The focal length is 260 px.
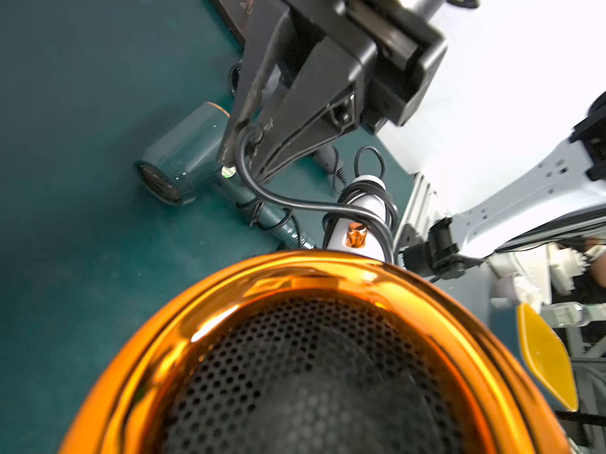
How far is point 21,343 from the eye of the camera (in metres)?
0.225

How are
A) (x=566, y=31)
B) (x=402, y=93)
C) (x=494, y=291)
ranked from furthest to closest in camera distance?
(x=494, y=291) > (x=566, y=31) > (x=402, y=93)

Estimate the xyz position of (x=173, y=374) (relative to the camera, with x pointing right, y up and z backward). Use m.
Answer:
(-0.032, -0.034, -0.066)

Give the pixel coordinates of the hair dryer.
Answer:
[306, 275]

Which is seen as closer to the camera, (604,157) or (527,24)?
(604,157)

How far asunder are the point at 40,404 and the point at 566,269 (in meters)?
1.574

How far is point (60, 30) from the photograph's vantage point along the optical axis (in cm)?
31.6

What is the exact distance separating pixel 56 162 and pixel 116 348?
0.621 ft

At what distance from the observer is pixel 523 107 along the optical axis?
1.729 feet

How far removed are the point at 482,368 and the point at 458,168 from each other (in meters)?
0.734

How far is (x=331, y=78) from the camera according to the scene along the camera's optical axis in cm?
10.8

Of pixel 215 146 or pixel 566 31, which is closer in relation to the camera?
pixel 215 146

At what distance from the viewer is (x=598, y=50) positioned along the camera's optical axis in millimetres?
431

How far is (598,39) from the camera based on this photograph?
42.2cm

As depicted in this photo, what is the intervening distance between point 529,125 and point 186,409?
0.752 metres

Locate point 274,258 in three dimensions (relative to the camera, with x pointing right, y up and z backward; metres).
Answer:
(-0.010, -0.010, -0.090)

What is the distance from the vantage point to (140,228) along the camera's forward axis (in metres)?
0.299

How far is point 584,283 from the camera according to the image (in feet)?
3.553
